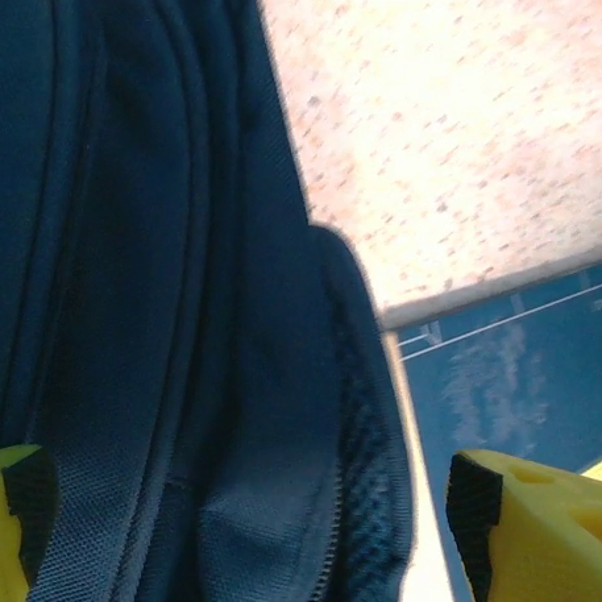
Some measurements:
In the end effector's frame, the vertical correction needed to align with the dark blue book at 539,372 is 6.0 centimeters down.
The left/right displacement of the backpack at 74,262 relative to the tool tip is 4.2 centimeters left.
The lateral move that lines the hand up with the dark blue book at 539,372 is 12.6 centimeters right.
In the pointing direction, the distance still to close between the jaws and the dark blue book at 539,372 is 11.3 centimeters.
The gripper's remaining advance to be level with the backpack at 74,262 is 4.5 centimeters.
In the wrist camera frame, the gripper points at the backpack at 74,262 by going up.
